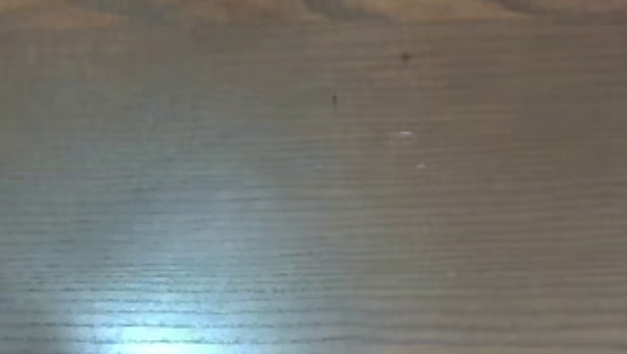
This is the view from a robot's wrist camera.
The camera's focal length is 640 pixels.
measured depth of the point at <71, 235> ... 11.2 inches.
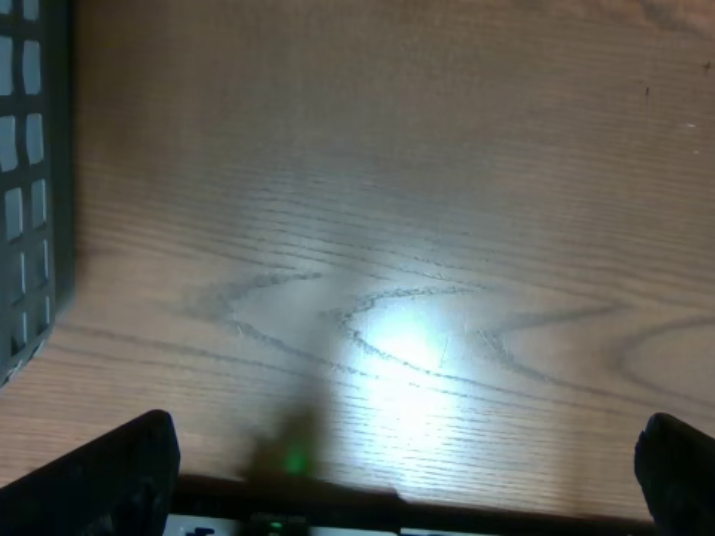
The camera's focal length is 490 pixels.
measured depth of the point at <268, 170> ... 12.8 inches.
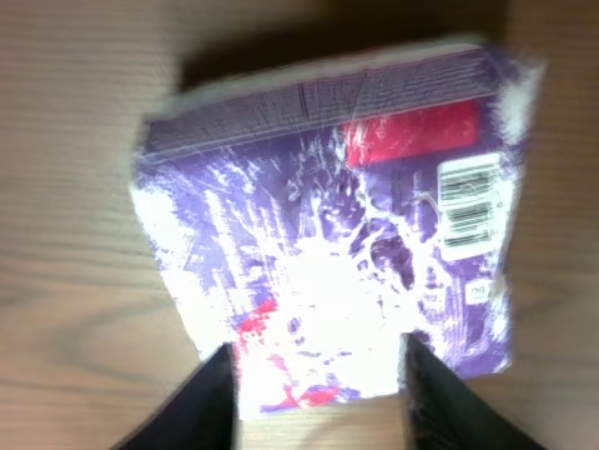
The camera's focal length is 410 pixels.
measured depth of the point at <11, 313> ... 8.3 inches.
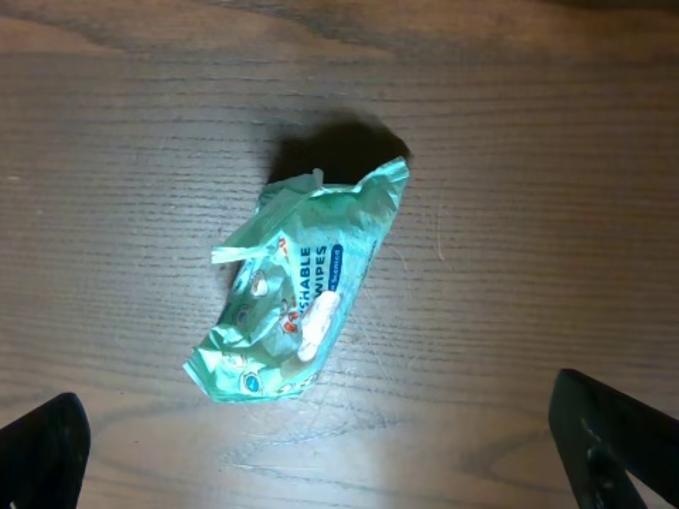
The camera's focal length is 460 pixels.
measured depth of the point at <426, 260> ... 8.1 inches.
